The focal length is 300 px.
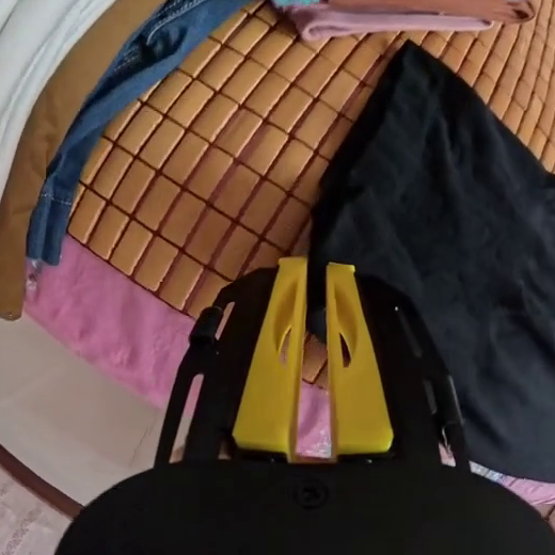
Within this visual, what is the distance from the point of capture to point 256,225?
0.277 m

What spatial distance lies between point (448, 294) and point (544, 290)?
0.160 m

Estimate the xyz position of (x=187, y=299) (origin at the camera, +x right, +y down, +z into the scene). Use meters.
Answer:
(-0.086, 0.021, 0.280)

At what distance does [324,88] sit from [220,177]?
0.461 feet

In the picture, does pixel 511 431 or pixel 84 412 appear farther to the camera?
pixel 84 412

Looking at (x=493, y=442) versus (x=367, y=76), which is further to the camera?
(x=493, y=442)

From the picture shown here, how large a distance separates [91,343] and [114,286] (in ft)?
0.237

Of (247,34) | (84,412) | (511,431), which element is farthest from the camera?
(84,412)

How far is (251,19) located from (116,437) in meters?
1.227

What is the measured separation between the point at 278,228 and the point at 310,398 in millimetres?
175

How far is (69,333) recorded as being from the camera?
285 mm

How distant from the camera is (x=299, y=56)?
26.0 centimetres

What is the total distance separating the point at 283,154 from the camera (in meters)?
0.271

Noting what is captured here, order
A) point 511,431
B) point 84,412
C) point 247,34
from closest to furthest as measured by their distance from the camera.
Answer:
point 247,34 < point 511,431 < point 84,412

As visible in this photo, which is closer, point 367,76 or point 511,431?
point 367,76

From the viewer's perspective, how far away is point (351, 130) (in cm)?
27.0

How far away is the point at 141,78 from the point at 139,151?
7.5cm

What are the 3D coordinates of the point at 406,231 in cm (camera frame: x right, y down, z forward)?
(12.5, -4.5, 27.3)

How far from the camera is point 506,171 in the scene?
0.265 m

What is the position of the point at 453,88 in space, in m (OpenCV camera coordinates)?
(0.192, -0.214, 0.256)

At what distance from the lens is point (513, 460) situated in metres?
0.326

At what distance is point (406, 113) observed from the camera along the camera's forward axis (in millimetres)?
260

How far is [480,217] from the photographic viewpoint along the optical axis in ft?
0.893
